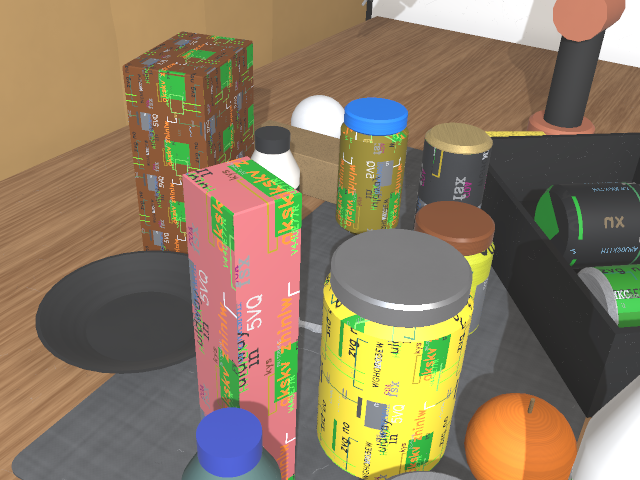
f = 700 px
[INFO] depth at the plate at pixel (121, 314) (millimetres): 551
[INFO] camera depth of pixel (557, 364) (millimetres): 520
[INFO] the jar at pixel (371, 164) observed depth (millimetres): 621
[INFO] farther from lens, the box at pixel (246, 295) or pixel (419, 356): pixel (419, 356)
[INFO] measured depth of pixel (366, 84) (millimetres): 1029
[INFO] camera-to-pixel (268, 309) distance (millimetres): 331
